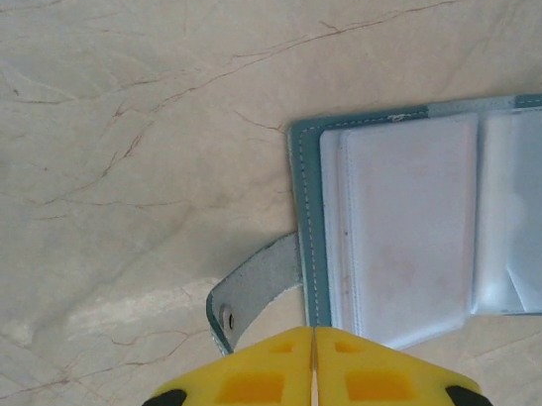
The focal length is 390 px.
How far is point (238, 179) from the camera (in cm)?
13.3
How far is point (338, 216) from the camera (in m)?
0.142
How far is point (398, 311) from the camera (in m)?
0.161
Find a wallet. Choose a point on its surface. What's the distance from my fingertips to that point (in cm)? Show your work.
Where the fingertips would meet: at (314, 347), depth ~ 9.3 cm
Wallet: at (446, 213), depth ~ 15.8 cm
Ahead = object depth - fingertip depth = 15.8 - 9.3 = 6.5 cm
Right of the fingertips ~ 5.4 cm
Down from the fingertips ~ -3.0 cm
Distance = sqrt(ahead**2 + right**2 + down**2) = sqrt(6.5**2 + 5.4**2 + (-3.0)**2) = 9.0 cm
